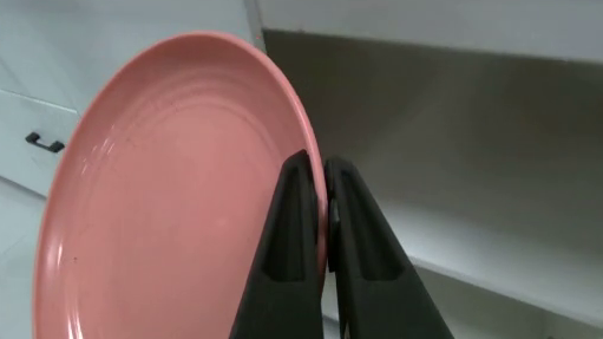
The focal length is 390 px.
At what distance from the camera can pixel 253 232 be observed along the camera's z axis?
0.138m

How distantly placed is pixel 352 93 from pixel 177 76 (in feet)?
1.875

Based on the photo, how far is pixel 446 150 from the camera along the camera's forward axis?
23.07 inches

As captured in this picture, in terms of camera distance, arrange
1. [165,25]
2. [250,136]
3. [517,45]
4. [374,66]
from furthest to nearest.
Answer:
[374,66]
[165,25]
[517,45]
[250,136]

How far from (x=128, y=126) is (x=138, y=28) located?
0.866 feet

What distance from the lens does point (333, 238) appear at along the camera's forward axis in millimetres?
96

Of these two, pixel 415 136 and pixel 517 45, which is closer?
pixel 517 45

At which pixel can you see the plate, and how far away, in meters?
(163, 223), 0.163 meters

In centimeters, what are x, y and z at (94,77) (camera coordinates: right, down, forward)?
(-27.4, -12.2, 50.0)

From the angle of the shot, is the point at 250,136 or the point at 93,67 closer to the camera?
the point at 250,136

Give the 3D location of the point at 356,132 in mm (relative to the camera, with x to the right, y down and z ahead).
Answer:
(91, -60, 639)

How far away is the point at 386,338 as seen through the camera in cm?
6.8

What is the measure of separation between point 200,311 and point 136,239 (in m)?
0.049

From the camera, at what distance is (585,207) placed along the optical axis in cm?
48.1

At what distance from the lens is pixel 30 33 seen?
0.501 metres

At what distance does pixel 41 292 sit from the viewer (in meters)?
0.175

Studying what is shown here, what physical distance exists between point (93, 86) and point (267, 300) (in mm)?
542

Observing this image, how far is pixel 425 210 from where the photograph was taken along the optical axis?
1.712 feet
